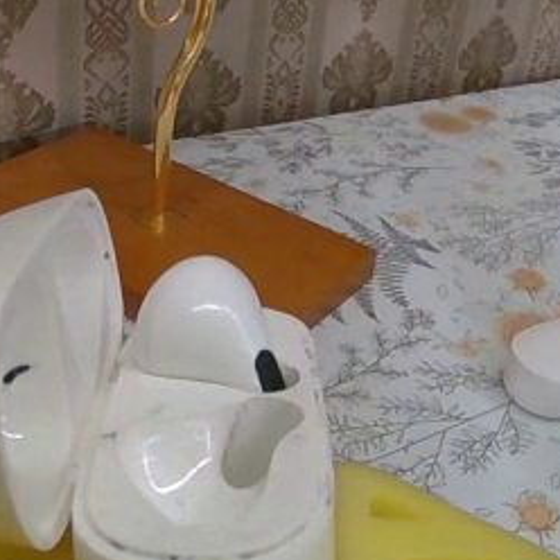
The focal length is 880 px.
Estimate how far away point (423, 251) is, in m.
0.510
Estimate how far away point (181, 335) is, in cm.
8.3
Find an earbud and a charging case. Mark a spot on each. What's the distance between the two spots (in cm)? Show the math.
Earbud: pixel (199, 321), depth: about 8.3 cm
Charging case: pixel (188, 488), depth: about 6.6 cm
Gap in the image plane: about 1.0 cm
Depth gap = 8.3 - 6.6 = 1.7 cm
Straight-line distance = sqrt(gap in the image plane^2 + depth gap^2) = sqrt(1.0^2 + 1.7^2) = 2.0 cm
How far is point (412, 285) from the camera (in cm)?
47.8
